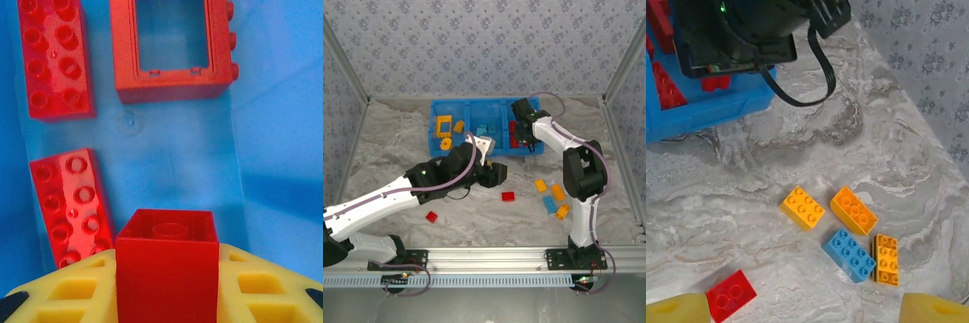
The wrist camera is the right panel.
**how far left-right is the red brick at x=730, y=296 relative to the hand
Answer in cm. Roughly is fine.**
Looks like 7 cm left.

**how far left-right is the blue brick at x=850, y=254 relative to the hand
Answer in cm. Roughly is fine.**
Looks like 6 cm right.

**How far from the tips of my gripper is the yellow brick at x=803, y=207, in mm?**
Approximately 300 mm.

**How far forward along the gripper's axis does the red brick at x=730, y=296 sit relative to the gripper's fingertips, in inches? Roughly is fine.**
It's 7 in.

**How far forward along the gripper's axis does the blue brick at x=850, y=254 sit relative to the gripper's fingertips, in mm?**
Something like 254 mm.

